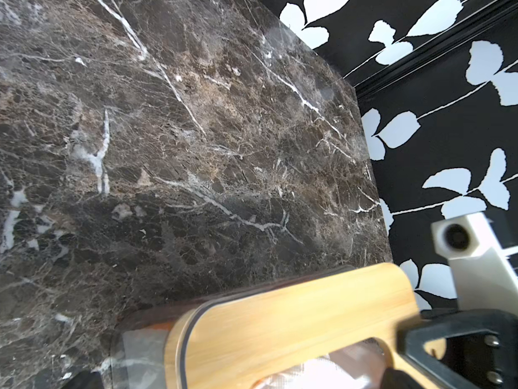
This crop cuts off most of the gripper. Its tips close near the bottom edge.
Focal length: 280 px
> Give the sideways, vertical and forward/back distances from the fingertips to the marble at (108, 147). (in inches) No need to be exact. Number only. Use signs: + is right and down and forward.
-4, -1, +7
